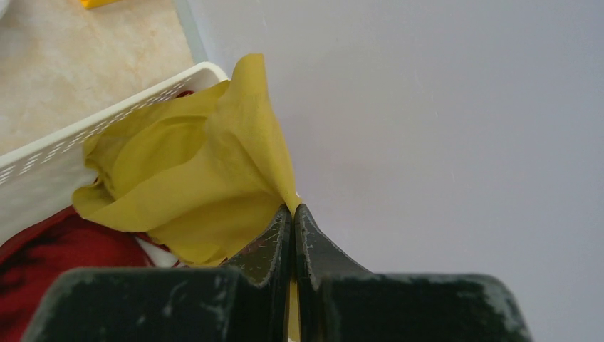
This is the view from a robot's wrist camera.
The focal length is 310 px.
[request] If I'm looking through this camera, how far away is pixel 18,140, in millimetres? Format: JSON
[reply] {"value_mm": 235}
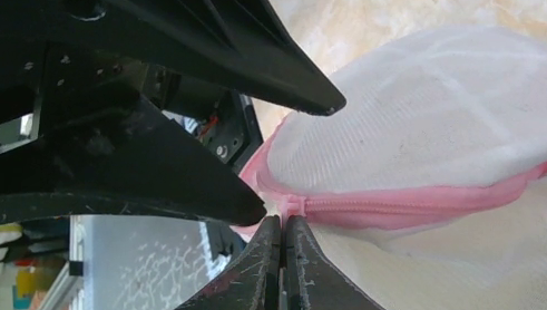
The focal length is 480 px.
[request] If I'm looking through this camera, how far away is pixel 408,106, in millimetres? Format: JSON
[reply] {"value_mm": 161}
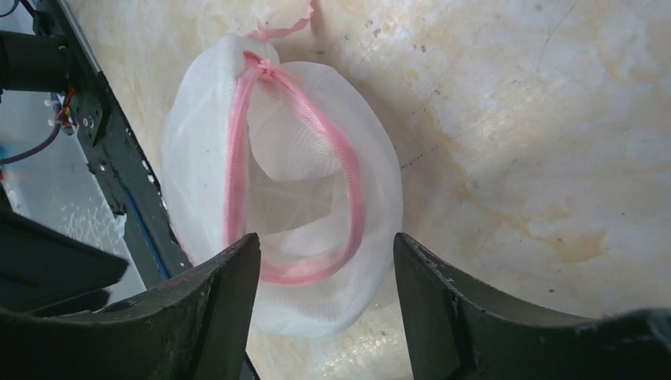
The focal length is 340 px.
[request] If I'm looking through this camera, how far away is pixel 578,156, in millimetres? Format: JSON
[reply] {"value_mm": 138}
